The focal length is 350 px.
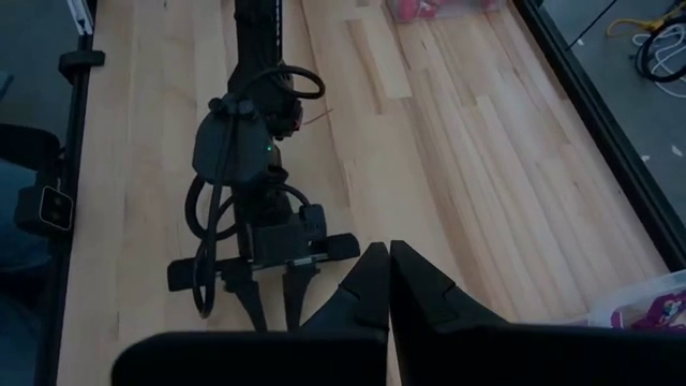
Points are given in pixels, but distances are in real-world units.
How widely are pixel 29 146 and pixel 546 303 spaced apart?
1040mm

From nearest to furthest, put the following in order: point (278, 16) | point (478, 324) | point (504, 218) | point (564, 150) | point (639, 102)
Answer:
point (478, 324), point (278, 16), point (504, 218), point (564, 150), point (639, 102)

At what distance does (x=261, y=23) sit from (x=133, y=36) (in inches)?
13.88

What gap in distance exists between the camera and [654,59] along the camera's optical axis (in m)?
1.748

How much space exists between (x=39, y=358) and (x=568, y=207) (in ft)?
2.128

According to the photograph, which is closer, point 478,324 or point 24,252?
point 478,324

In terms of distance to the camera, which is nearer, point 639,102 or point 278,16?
point 278,16

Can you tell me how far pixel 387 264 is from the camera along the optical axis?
86 millimetres

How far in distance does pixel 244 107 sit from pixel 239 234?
0.413 feet

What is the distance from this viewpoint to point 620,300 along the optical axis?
0.895ft

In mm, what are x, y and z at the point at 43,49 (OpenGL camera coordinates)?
(-1332, 638, -1514)

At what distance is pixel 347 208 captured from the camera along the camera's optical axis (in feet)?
1.469

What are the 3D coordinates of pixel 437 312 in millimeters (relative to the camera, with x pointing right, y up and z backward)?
(16, -21, -62)

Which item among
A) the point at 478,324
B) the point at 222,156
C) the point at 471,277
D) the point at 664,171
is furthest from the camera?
the point at 664,171

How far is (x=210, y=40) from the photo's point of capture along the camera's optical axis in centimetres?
55.0

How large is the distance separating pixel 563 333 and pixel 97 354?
0.458 meters

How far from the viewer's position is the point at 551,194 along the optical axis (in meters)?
0.477

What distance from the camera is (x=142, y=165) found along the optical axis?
0.453 meters

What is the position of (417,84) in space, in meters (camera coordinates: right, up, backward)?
(0.111, 0.173, -0.541)

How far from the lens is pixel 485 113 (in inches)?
20.74

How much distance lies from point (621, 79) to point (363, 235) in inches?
78.14

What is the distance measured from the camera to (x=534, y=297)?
1.365 feet

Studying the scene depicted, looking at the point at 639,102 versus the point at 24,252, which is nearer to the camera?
the point at 24,252
